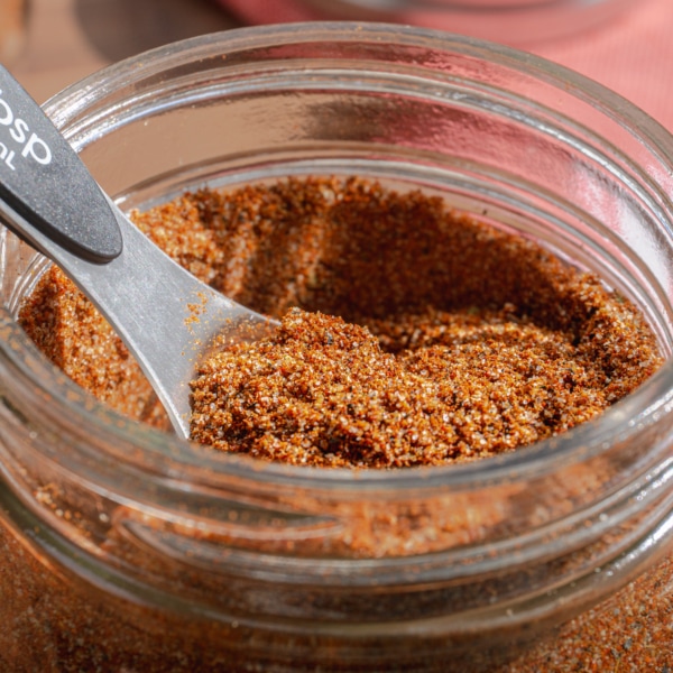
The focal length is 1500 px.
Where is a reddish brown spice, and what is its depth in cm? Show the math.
Pixel: (389, 344)
Opposite edges: (30, 304), (658, 353)
Size in the image = sqrt((658 - 30)^2 + (353 - 304)^2) = 630 px
Physical size ≈ 7.0 cm
Distance from the camera = focal length * physical size / size in the image = 1500 * 7.0 / 630 = 16.7 cm
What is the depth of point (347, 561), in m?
0.13
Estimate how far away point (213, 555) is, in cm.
13.4
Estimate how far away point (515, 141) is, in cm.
17.7
